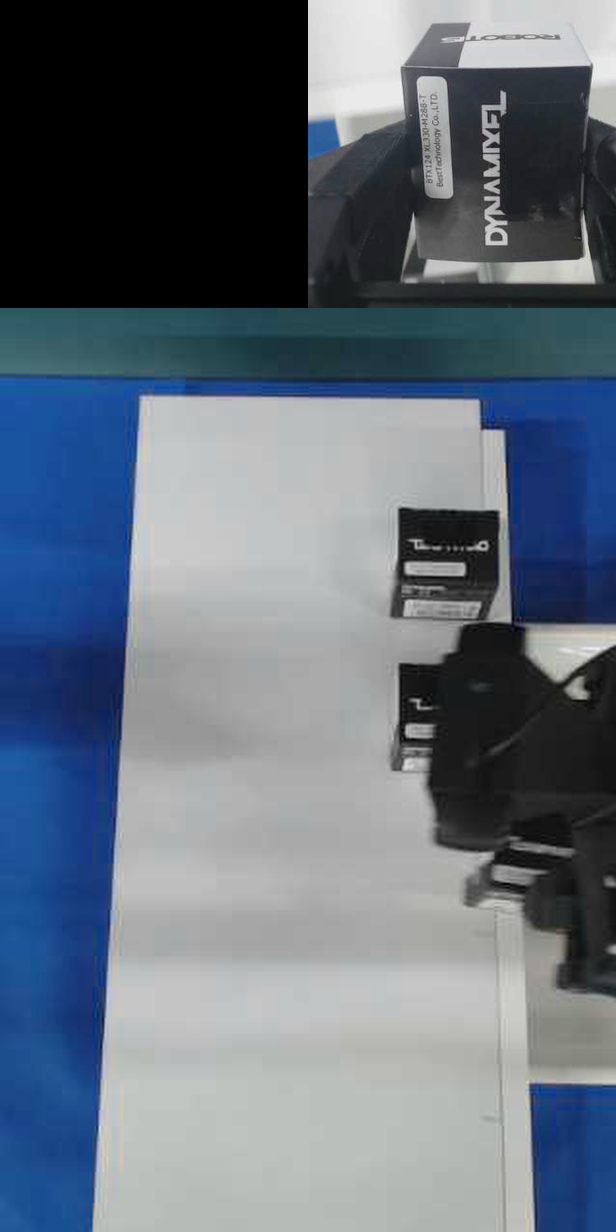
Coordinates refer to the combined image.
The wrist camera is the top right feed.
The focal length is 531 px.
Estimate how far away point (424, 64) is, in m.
0.129
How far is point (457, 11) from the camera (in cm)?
24.9
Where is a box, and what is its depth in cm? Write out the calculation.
Pixel: (498, 145)
Edge pixels: (409, 142), (585, 143)
Size in the image = sqrt((585 - 409)^2 + (143 - 142)^2) = 176 px
Actual size: about 4.4 cm
Depth = focal length * actual size / size in the image = 531 * 4.4 / 176 = 13.3 cm
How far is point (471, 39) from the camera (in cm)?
15.1
